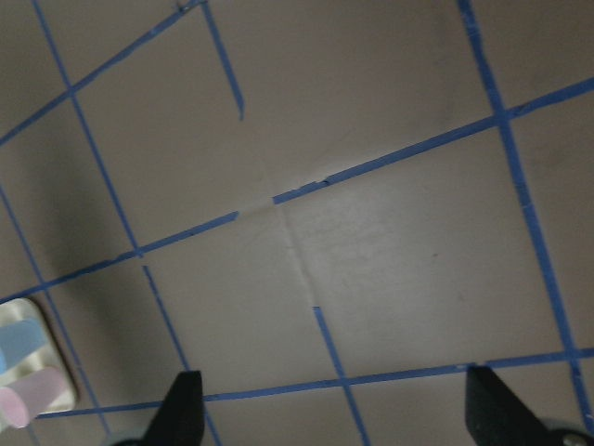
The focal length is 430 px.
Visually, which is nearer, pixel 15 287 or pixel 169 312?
pixel 169 312

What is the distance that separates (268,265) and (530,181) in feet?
0.983

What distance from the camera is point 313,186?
1.580 ft

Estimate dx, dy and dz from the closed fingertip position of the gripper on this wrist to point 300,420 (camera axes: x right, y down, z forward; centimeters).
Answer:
(-1.0, 20.8, 42.0)

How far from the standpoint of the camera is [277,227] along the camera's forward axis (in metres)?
0.515

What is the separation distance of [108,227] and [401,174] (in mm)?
432

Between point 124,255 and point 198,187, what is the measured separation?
179mm

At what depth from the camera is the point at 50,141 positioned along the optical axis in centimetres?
63.2

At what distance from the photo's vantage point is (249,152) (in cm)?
50.3

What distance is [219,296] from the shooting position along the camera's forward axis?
580 mm

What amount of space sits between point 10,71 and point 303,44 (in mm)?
469

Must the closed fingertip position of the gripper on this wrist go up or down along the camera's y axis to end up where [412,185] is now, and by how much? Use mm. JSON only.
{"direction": "up", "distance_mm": 96}

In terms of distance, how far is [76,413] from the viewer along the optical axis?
31.14 inches

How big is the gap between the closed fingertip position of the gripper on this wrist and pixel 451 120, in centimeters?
31.9

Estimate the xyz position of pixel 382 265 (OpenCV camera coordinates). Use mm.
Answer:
(92, 46, 474)

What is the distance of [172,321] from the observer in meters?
0.628

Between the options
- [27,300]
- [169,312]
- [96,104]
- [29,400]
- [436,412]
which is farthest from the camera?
[27,300]

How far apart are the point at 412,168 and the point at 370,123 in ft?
0.205

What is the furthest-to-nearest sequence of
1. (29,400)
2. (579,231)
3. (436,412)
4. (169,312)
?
(29,400) > (169,312) > (436,412) > (579,231)

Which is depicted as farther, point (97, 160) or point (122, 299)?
point (122, 299)

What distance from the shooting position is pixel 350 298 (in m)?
0.501

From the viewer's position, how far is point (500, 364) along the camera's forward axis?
0.450m

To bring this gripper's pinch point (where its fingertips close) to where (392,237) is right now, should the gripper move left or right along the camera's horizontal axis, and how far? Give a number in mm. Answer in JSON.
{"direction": "right", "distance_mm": 88}

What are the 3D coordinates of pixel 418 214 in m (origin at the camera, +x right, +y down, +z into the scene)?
(0.122, -0.009, 0.443)

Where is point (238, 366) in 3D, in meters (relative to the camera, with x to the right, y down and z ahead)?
(-0.085, 0.199, 0.599)

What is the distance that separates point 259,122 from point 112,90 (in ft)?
0.719

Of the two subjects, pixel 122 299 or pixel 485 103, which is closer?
pixel 485 103
